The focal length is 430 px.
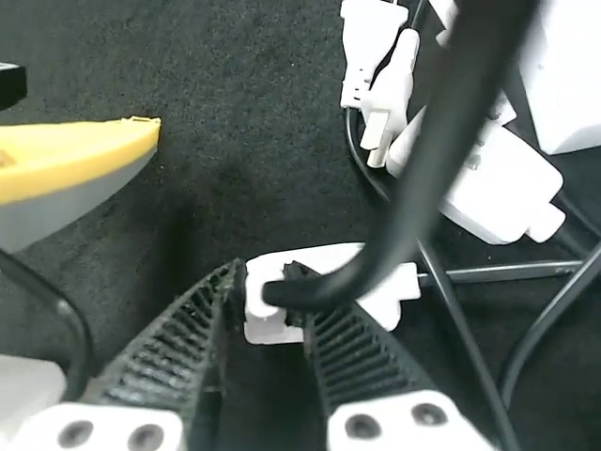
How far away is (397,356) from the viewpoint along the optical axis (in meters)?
0.09

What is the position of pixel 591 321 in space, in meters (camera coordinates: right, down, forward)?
(0.093, 0.032, 0.134)

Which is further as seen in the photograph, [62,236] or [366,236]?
[62,236]

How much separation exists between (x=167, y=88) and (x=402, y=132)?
9.9 cm

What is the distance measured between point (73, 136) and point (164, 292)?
2.91 inches

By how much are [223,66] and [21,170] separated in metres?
0.10

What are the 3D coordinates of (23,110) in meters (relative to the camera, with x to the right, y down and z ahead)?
(-0.124, -0.049, 0.195)

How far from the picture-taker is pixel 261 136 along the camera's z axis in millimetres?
167

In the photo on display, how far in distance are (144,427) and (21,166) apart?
6.2 centimetres

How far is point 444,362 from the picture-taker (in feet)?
0.47

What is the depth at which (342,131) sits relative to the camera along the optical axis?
15.9 cm

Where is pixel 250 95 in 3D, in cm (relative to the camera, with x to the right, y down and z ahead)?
(-1.8, -4.9, 17.0)

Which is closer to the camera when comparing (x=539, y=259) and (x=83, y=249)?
(x=539, y=259)

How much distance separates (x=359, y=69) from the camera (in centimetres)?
15.3

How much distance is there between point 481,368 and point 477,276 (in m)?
0.03

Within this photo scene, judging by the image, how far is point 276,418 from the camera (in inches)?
6.01

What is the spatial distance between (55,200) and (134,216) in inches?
2.86

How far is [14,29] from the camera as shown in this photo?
202 millimetres

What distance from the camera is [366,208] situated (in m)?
0.15

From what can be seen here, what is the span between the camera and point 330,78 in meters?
0.16

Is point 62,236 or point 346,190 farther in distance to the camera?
point 62,236

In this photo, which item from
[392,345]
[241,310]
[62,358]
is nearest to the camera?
[392,345]

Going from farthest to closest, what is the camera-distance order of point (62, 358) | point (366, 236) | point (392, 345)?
1. point (62, 358)
2. point (366, 236)
3. point (392, 345)
